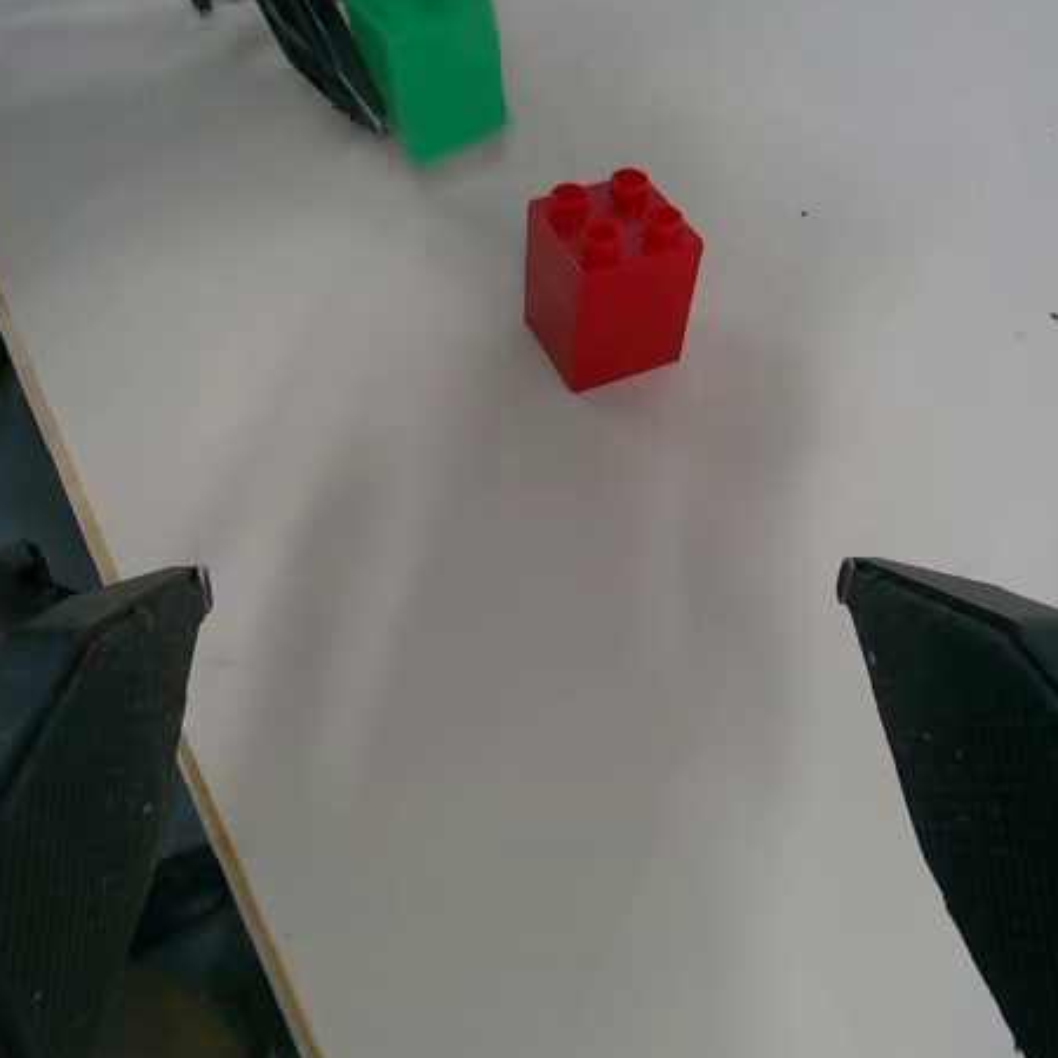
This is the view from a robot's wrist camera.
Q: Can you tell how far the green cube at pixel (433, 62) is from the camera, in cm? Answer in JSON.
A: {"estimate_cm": 26.1}
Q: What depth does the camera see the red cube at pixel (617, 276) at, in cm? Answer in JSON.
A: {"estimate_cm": 20.4}
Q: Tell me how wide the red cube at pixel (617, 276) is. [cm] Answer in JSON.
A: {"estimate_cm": 4.2}
